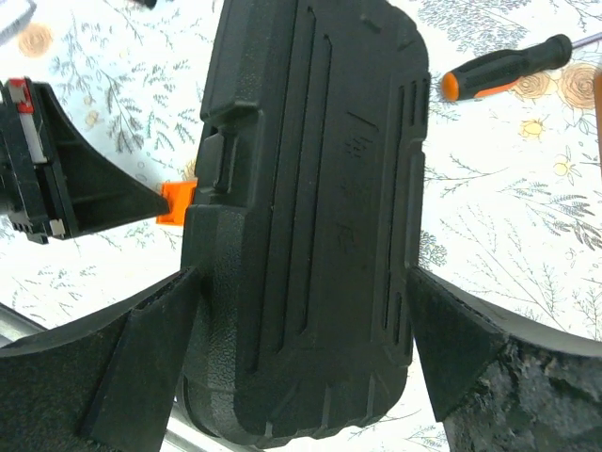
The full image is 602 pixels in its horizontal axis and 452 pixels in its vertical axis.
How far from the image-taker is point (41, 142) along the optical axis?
22.2 cm

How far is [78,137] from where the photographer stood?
24.5 cm

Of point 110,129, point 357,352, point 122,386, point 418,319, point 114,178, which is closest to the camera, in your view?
point 122,386

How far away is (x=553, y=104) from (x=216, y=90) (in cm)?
27.6

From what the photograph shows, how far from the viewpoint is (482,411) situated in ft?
0.28

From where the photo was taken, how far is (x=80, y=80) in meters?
0.34

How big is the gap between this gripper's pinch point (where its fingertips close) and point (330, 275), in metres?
0.03

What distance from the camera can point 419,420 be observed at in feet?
0.90

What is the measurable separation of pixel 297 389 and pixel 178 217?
0.628 ft

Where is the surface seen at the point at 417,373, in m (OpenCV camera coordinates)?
(0.086, 0.109, 0.278)

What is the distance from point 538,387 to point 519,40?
328mm

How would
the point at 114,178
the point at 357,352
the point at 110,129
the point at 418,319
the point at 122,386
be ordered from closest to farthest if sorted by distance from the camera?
1. the point at 122,386
2. the point at 418,319
3. the point at 357,352
4. the point at 114,178
5. the point at 110,129

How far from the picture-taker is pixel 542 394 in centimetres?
6.4

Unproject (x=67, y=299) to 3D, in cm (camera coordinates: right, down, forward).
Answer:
(-20.7, 6.1, 31.8)

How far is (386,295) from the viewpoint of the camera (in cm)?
20.0

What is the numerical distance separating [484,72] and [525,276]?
0.512ft

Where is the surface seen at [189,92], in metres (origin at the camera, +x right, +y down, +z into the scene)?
(-0.103, -0.123, 0.329)

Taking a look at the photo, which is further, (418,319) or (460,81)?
(460,81)

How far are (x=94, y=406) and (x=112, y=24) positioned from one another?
38.4 cm

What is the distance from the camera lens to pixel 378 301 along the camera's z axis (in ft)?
0.64

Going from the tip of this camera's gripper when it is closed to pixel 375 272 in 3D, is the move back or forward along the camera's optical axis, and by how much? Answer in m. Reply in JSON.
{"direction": "forward", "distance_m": 0.045}

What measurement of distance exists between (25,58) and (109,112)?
4.30 inches

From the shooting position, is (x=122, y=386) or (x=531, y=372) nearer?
(x=531, y=372)

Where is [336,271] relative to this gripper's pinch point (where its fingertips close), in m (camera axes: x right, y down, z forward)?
(0.016, 0.001, 0.028)

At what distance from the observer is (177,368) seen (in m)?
0.12

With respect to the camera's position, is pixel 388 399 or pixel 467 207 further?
pixel 467 207

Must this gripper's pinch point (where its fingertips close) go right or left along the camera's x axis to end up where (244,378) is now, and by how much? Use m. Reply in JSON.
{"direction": "left", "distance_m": 0.023}
